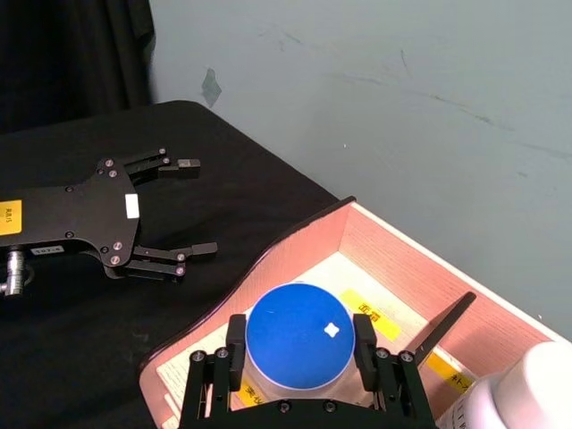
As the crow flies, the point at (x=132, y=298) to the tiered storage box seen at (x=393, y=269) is 25.4 cm.
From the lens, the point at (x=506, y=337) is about 21.8 cm away.
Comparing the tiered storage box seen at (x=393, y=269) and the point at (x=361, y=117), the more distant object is the point at (x=361, y=117).
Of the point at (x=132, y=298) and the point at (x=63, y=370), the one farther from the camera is the point at (x=132, y=298).
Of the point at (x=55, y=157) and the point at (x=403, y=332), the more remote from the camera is the point at (x=55, y=157).
